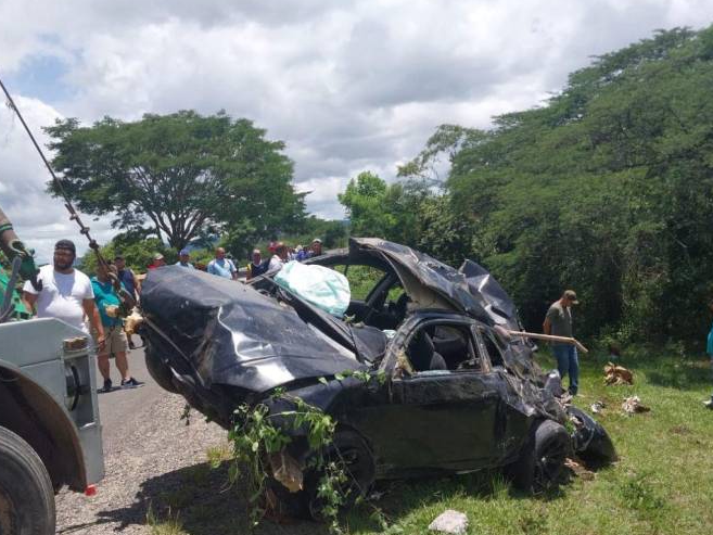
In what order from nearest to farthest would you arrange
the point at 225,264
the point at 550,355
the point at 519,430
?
the point at 519,430 < the point at 225,264 < the point at 550,355

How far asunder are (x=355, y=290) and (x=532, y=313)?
33.9ft

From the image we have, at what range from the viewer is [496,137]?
23.8m

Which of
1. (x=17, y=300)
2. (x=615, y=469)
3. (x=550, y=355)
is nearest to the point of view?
(x=17, y=300)

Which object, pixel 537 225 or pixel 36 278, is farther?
pixel 537 225

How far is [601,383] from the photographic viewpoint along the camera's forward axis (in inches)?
476

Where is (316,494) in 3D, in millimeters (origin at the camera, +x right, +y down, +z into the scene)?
(-278, 1570, 4620)

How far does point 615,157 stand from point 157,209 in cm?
2643

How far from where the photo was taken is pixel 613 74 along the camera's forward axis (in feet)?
71.9

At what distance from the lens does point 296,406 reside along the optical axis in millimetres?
4324

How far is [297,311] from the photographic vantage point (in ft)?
17.8

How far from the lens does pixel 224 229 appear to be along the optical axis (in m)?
39.3

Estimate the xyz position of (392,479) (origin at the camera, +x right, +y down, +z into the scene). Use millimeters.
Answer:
(270, 1595, 5050)

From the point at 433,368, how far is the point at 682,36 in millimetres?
19800

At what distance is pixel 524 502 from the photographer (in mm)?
5635

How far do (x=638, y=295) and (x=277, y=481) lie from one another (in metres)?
14.1

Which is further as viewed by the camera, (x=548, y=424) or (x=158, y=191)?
(x=158, y=191)

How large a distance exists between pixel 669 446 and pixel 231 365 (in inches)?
241

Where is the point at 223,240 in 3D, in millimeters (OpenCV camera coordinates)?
(-7963, -1614, 40015)

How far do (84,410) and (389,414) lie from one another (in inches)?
87.2

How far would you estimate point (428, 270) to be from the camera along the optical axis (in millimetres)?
6043

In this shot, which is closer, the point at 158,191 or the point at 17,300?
the point at 17,300

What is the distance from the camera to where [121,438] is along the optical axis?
6.51m
